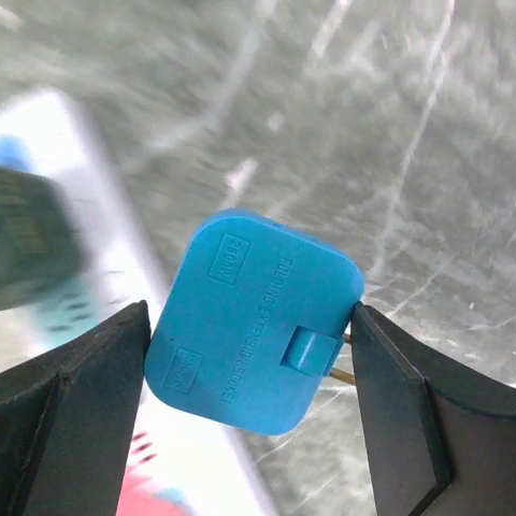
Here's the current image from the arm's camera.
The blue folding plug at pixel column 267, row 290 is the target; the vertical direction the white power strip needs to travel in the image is down.
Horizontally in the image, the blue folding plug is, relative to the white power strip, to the right.
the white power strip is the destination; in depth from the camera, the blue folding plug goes farther
